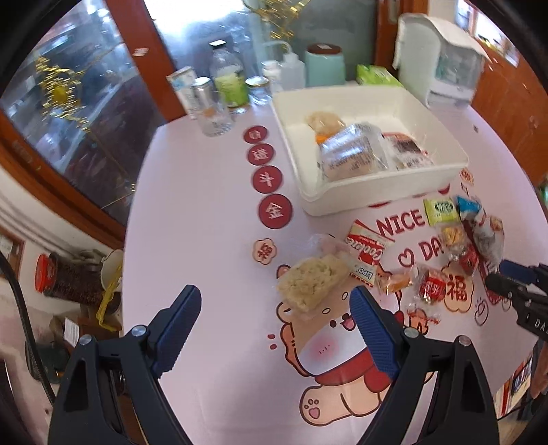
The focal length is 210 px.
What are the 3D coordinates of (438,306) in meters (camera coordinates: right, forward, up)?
(0.243, 0.224, -0.109)

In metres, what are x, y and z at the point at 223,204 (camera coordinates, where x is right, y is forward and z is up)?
(-0.084, 0.350, 0.048)

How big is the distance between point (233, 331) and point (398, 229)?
0.934 feet

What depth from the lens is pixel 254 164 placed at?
0.380m

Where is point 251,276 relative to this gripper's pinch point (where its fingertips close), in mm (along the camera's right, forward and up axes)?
(-30, 160, -27)

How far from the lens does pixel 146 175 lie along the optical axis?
1.400ft

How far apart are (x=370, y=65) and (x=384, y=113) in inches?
10.84

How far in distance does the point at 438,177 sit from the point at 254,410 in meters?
0.436

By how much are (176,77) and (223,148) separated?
0.258 metres

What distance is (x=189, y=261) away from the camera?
315mm

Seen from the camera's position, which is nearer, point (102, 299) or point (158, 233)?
point (158, 233)

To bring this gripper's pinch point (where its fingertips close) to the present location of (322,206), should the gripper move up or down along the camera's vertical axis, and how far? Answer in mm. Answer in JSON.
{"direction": "up", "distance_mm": 69}

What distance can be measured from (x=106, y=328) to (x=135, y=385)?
1245mm

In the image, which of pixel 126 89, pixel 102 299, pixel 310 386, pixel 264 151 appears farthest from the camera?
pixel 102 299

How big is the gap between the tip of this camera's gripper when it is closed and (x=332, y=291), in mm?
162

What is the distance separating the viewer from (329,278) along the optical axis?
0.792 ft

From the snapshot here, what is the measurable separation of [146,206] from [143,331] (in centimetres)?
39.2

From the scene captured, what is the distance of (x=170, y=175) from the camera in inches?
16.06

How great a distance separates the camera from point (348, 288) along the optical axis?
26.2cm

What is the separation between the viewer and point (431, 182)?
0.261 meters

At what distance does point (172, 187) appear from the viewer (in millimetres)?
391

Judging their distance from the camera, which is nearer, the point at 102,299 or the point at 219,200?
the point at 219,200

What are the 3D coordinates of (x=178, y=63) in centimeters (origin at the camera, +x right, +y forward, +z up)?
(-24.5, 37.7, 44.2)

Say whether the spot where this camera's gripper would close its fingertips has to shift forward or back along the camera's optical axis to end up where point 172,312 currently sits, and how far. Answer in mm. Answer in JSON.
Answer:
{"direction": "back", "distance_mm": 48}

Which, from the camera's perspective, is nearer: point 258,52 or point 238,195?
point 238,195

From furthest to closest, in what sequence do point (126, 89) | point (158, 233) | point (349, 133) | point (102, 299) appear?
point (102, 299), point (126, 89), point (158, 233), point (349, 133)

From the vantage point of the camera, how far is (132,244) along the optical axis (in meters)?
0.349
